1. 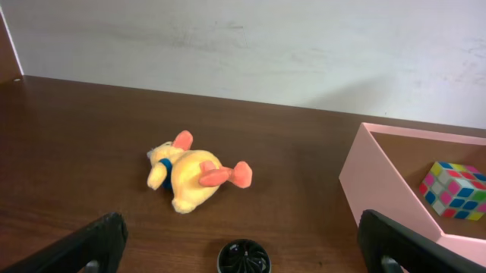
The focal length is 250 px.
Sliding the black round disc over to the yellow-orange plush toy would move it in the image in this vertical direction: up.
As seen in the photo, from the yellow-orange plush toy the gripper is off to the right.
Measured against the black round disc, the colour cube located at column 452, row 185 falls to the right in the image.
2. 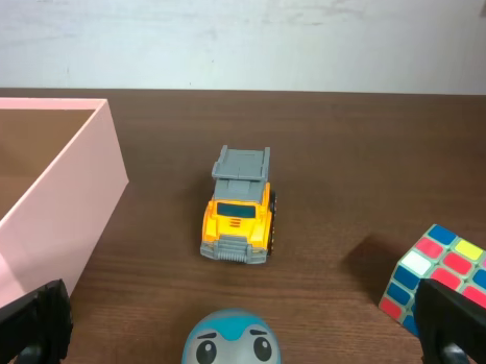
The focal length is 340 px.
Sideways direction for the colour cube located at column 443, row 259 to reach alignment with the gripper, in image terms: left.
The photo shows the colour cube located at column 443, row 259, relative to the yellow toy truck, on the right.
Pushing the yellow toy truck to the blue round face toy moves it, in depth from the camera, closer
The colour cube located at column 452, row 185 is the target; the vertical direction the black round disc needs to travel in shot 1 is up.
